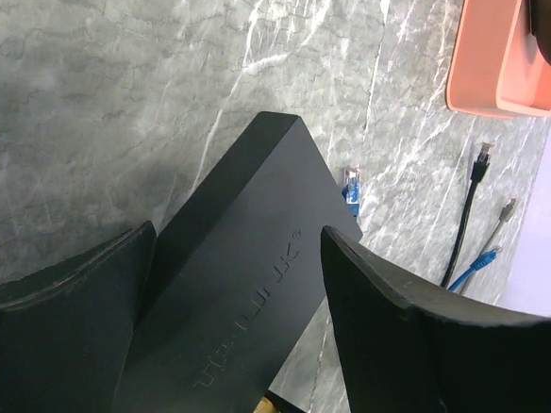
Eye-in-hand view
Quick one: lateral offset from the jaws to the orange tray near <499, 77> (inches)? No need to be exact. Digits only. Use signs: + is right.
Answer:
+8
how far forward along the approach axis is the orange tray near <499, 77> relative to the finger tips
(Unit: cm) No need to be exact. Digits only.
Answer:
17
